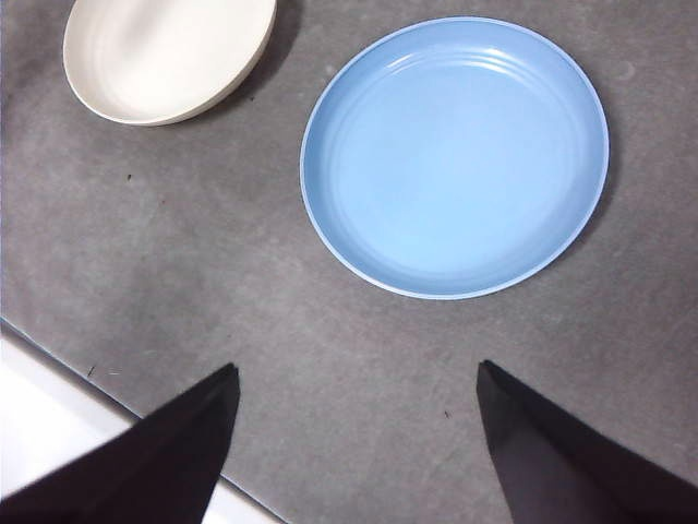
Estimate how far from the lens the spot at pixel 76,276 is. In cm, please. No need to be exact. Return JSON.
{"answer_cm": 40}
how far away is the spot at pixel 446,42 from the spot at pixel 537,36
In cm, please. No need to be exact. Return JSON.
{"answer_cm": 6}
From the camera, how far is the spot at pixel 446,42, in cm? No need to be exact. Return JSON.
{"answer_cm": 36}
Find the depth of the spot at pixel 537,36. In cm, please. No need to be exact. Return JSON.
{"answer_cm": 33}
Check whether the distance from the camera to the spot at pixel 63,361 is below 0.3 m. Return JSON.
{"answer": false}
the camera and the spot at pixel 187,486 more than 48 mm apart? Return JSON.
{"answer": true}
